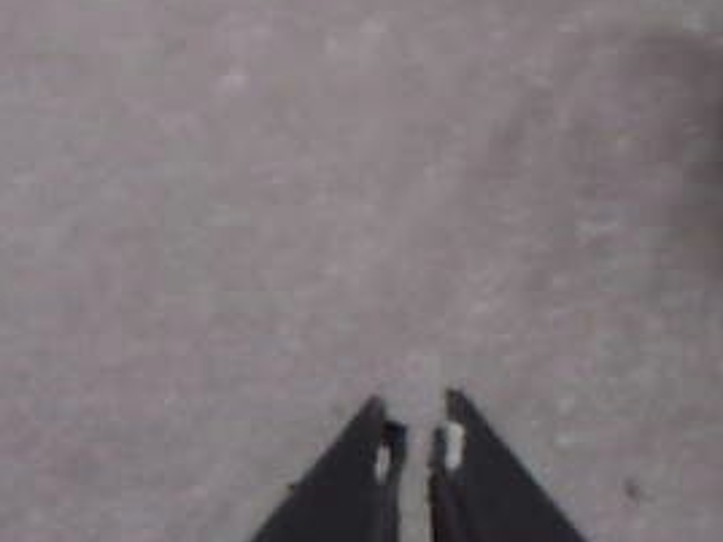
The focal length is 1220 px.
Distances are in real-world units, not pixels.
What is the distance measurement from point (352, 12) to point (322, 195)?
109 millimetres

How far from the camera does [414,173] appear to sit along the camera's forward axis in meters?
0.362

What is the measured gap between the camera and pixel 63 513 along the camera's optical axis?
0.280 metres

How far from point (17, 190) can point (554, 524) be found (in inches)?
11.98

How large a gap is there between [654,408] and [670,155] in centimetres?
10.0

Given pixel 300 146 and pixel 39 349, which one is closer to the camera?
pixel 39 349

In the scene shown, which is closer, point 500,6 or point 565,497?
point 565,497

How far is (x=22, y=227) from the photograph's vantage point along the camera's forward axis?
1.186ft

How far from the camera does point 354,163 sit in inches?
14.56

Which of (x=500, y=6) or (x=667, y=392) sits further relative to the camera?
(x=500, y=6)

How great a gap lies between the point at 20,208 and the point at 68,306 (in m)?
0.050

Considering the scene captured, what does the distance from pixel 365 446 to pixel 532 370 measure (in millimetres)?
187

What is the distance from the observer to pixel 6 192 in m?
0.376

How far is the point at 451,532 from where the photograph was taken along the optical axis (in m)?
0.100

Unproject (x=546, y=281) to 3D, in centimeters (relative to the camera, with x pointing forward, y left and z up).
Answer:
(32.0, -4.8, -0.3)

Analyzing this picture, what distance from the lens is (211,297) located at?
1.080ft

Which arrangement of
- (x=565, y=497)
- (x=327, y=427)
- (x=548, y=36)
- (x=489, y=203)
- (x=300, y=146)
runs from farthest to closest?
(x=548, y=36) → (x=300, y=146) → (x=489, y=203) → (x=327, y=427) → (x=565, y=497)

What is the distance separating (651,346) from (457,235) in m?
0.066

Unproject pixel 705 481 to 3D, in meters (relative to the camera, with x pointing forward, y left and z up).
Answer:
(0.267, -0.074, -0.045)

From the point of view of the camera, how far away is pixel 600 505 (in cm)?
26.6

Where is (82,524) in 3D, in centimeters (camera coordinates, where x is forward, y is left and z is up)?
(27.8, 6.0, -5.4)

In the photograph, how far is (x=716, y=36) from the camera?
402 millimetres

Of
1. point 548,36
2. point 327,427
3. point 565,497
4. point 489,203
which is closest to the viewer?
point 565,497
